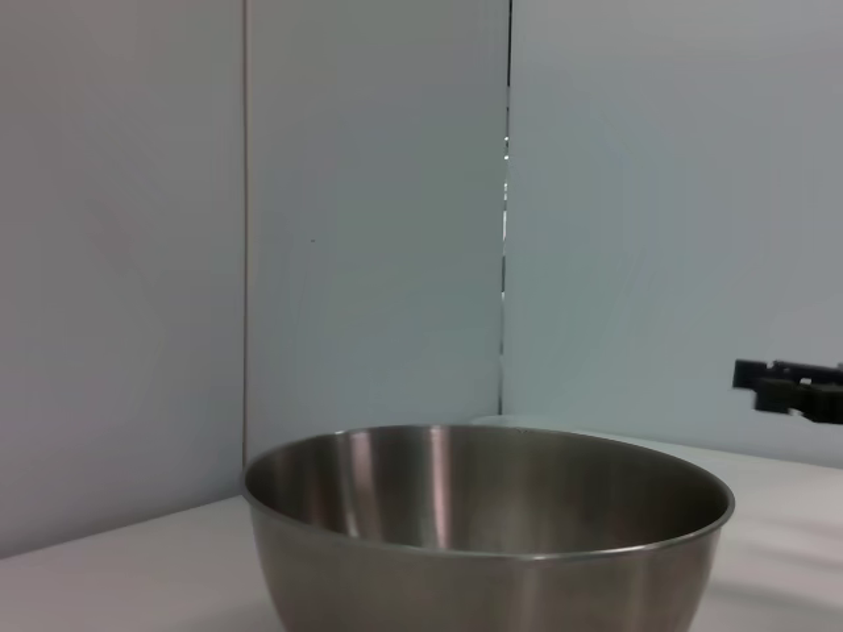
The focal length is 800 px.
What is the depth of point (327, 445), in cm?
41.2
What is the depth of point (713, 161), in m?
0.82
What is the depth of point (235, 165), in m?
0.63
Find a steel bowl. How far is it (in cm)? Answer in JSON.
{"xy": [486, 533], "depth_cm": 43.3}
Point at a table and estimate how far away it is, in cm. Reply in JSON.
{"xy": [117, 581], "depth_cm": 46.4}
